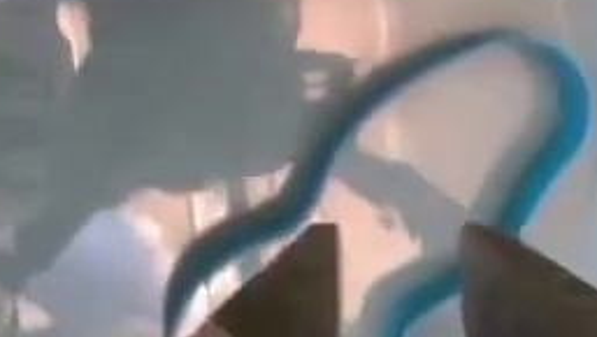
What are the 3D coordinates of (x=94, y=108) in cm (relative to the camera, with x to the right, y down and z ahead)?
(-4.8, -1.5, 18.1)

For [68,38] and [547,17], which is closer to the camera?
[68,38]

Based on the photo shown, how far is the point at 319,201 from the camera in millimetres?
198

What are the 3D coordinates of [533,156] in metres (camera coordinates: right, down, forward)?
(0.066, -0.003, 0.208)

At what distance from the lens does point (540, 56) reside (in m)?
0.202

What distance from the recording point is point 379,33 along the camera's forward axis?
191 mm

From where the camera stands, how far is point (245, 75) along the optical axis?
0.187 metres

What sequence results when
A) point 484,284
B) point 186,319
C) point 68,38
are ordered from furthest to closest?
1. point 186,319
2. point 68,38
3. point 484,284

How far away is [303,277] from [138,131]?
0.354 ft

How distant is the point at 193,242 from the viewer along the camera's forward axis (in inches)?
7.62

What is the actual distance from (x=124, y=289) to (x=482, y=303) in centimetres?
12.0

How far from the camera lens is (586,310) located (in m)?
0.076

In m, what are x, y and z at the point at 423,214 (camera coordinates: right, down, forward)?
(0.034, 0.012, 0.205)

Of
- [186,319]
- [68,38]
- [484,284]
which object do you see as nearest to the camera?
[484,284]

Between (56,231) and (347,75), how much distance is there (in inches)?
3.18

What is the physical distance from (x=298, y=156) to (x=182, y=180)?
0.098 feet

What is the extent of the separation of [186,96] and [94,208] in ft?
0.116

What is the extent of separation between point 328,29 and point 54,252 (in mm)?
87

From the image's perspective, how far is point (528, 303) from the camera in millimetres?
78

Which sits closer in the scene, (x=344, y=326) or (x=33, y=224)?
(x=33, y=224)

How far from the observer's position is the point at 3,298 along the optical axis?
0.613 feet

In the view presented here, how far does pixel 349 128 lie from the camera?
0.195m

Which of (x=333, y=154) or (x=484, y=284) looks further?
(x=333, y=154)
